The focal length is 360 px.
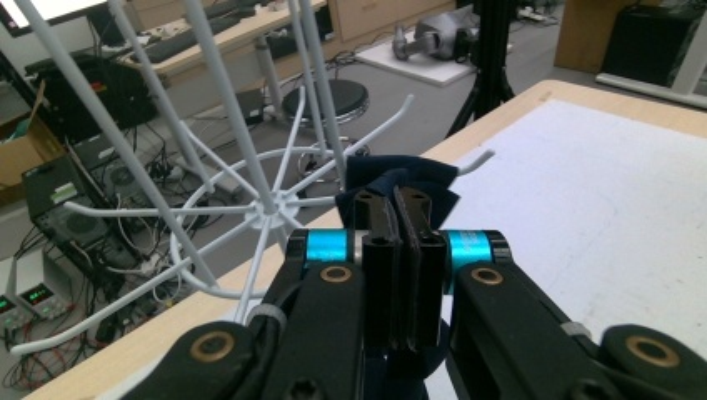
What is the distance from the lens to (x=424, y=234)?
3.35 inches

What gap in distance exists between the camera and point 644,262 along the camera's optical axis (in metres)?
0.355

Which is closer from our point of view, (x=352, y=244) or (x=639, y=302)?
(x=352, y=244)

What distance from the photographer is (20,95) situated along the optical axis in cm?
205.9

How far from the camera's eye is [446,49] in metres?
2.250

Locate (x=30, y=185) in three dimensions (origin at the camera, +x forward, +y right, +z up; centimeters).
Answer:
(125.0, -112.4, 5.0)

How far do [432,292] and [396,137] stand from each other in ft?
5.883

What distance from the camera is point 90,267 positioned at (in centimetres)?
122.9

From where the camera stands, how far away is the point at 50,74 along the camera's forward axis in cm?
198.2

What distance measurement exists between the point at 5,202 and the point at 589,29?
3.111 m

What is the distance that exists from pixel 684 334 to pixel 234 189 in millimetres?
1545

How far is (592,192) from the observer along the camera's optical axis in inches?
17.24

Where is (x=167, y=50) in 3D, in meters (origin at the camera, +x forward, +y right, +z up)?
(1.184, -0.613, 0.492)

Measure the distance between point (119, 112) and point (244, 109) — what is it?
785 millimetres

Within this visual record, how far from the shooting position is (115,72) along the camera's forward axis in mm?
2125

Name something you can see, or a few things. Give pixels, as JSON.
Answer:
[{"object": "dark blue cloth", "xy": [397, 177]}, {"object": "white wire rack", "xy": [269, 207]}]

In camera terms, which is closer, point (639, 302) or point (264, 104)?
point (639, 302)

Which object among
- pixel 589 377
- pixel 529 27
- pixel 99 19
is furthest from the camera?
pixel 529 27
